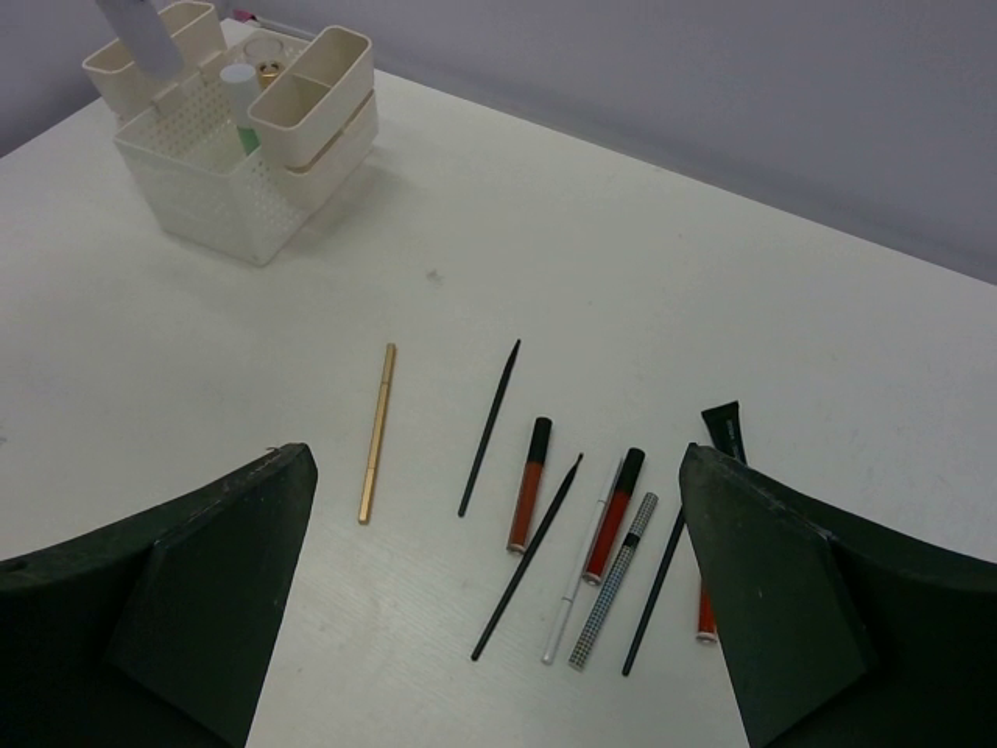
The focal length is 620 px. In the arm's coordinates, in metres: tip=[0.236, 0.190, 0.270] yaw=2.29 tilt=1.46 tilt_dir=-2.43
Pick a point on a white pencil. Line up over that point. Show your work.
White pencil: at (558, 627)
Going straight down, the gripper lands at: (484, 661)
Error right in the image ≈ 0.045 m
Error up in the image ≈ 0.020 m
Image right, in the arm's axes = (cos(yaw), sin(yaw)) = (cos(2.29), sin(2.29)) = (-0.659, 0.752)
Image up, in the arm's axes = (-sin(yaw), cos(yaw)) = (-0.752, -0.659)
Move = error right × image right + error up × image up = 0.045 × (-0.659, 0.752) + 0.020 × (-0.752, -0.659) = (-0.045, 0.021) m
Goal = tip + move = (0.236, 0.190) + (-0.045, 0.021) = (0.191, 0.211) m
Length of the move = √((-0.045)² + 0.021²) = 0.050 m
Lined up before the move (within 0.02 m)? 0.050 ≥ 0.02, so no
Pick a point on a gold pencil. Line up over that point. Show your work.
Gold pencil: at (390, 354)
Going straight down, the gripper lands at: (484, 661)
Error right in the image ≈ -0.080 m
Error up in the image ≈ 0.226 m
Image right, in the arm's axes = (cos(yaw), sin(yaw)) = (cos(2.29), sin(2.29)) = (-0.659, 0.752)
Image up, in the arm's axes = (-sin(yaw), cos(yaw)) = (-0.752, -0.659)
Move = error right × image right + error up × image up = -0.080 × (-0.659, 0.752) + 0.226 × (-0.752, -0.659) = (-0.117, -0.209) m
Goal = tip + move = (0.236, 0.190) + (-0.117, -0.209) = (0.119, -0.019) m
Length of the move = √((-0.117)² + (-0.209)²) = 0.240 m
Lined up before the move (within 0.02 m)? 0.240 ≥ 0.02, so no
